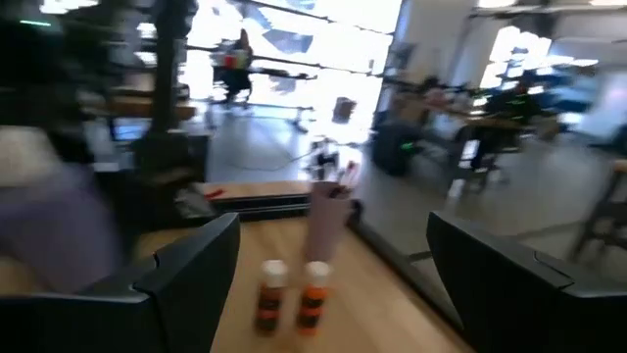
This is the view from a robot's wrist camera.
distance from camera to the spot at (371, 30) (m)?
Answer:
4.706 m
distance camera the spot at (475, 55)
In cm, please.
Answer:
431.2 cm
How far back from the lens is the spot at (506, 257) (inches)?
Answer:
2.9 in
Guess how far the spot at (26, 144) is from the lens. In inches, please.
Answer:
7.3 in
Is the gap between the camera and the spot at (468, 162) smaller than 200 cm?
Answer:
no
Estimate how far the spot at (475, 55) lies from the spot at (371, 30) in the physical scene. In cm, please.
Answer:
149.2 cm
